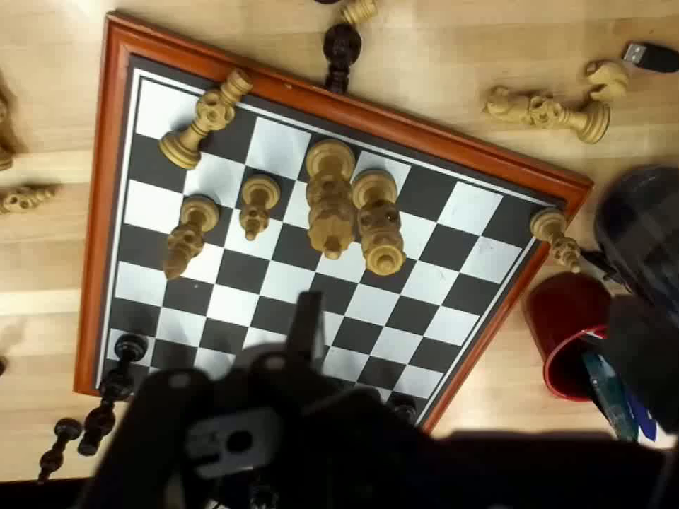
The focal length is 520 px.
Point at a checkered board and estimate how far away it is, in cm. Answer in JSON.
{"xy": [408, 319], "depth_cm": 47.8}
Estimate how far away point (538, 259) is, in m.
0.447
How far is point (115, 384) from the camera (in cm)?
44.3
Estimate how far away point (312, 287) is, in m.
0.455
